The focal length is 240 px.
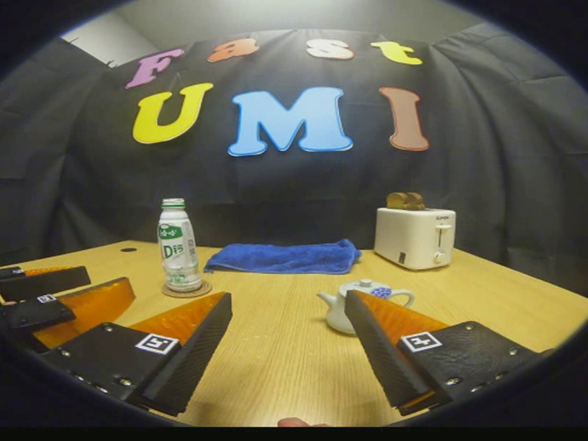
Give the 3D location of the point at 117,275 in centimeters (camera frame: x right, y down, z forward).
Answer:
(-38.7, 14.6, 37.8)

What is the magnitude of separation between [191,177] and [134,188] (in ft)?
0.767

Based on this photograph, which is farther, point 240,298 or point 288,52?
point 288,52

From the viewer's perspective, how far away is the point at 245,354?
201mm

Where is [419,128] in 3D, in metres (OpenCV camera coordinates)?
(0.424, -0.339, 0.612)

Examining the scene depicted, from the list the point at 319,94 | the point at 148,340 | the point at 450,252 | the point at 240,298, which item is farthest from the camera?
the point at 319,94

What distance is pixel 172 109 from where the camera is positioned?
2.174 feet

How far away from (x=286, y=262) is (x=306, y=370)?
13.06 inches

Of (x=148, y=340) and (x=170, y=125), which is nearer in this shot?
(x=148, y=340)

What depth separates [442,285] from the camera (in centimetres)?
34.3

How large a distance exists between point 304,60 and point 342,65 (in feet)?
0.462

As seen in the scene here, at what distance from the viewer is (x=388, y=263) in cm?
51.9

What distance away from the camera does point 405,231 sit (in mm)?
461

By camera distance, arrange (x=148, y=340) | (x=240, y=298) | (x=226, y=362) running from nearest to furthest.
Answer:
(x=148, y=340)
(x=226, y=362)
(x=240, y=298)

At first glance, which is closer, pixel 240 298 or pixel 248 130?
pixel 240 298

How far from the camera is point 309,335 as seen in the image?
9.56 inches

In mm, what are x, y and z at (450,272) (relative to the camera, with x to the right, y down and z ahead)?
(348, 131, 400)

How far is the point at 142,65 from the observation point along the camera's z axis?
2.162ft

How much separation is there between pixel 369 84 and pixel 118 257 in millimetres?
1028

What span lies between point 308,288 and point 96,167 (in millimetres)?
966

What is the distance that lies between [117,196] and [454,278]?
1.065 meters

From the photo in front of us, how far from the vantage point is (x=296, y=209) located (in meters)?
0.664

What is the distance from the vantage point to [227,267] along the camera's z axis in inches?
19.70
